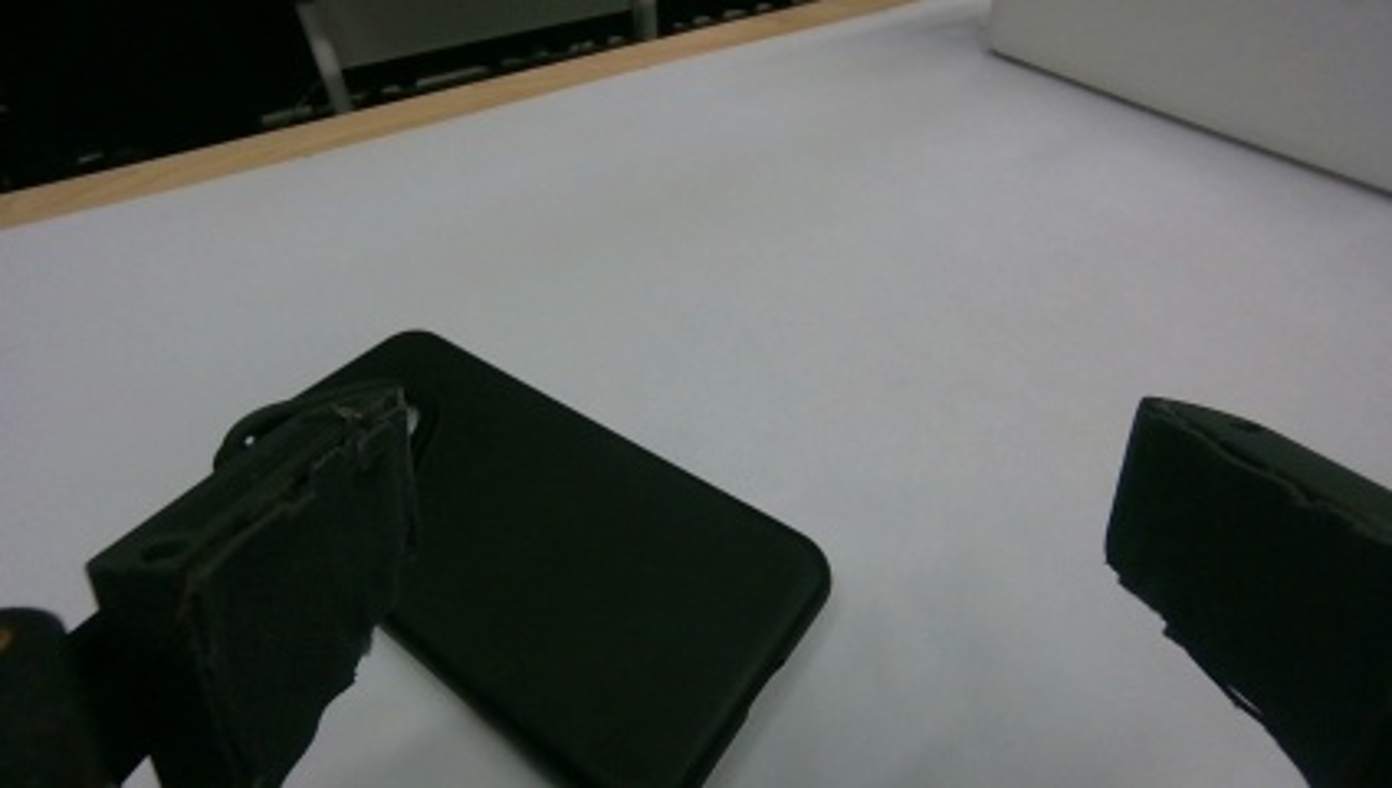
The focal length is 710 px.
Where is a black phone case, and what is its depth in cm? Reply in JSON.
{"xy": [612, 599], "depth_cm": 16.3}
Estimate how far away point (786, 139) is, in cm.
35.6
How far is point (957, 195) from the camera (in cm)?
31.4
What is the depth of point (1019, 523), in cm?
18.8
